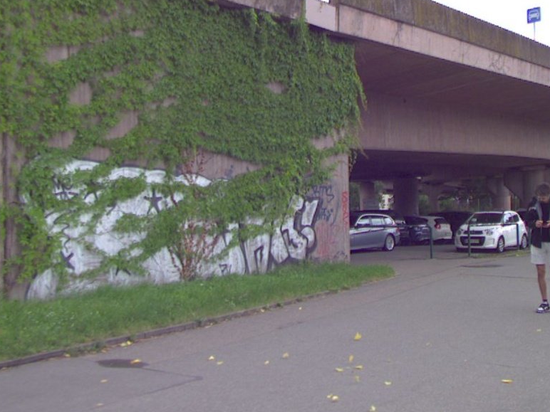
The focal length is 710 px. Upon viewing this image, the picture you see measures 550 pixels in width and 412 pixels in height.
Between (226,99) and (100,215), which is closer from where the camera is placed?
(100,215)

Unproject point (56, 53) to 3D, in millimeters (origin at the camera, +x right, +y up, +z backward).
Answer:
(-3424, 2308, -10984)

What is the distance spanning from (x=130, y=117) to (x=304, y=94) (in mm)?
5034

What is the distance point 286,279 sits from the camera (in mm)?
12965

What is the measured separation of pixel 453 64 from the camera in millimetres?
22825

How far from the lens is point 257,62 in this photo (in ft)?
48.3

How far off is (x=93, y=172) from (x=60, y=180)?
66 cm

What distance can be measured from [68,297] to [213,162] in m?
4.96

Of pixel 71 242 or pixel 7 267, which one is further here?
pixel 71 242

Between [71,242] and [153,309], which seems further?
[71,242]

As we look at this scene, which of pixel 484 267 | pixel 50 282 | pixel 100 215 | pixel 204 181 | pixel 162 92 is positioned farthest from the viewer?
pixel 484 267

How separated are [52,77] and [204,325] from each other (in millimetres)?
4736

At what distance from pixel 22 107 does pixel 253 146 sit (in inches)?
213

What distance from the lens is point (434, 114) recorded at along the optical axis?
28.9 meters

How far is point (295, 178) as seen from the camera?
625 inches

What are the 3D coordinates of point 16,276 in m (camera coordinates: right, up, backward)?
(-3.78, -0.99, -10.21)

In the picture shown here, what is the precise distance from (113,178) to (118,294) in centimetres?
247

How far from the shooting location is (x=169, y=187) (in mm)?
12896

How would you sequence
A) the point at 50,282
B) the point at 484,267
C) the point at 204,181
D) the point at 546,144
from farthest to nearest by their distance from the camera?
the point at 546,144
the point at 484,267
the point at 204,181
the point at 50,282

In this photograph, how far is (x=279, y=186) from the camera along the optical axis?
15235 millimetres

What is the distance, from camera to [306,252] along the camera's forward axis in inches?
635

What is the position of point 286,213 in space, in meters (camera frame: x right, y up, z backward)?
(0.26, -0.15, -15.61)

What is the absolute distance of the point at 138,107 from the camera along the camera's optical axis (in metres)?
12.3
